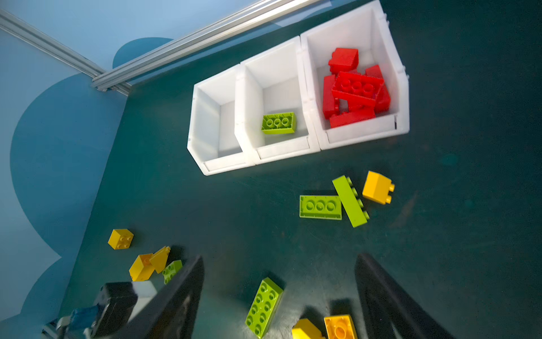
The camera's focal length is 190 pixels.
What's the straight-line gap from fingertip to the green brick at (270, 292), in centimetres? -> 23.2
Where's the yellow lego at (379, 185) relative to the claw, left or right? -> right
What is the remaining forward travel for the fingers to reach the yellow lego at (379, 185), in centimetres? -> 15.6
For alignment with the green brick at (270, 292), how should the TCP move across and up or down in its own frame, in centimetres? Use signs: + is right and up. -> (-0.6, -20.3)
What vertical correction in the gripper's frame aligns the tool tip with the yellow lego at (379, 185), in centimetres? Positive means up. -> -5.3
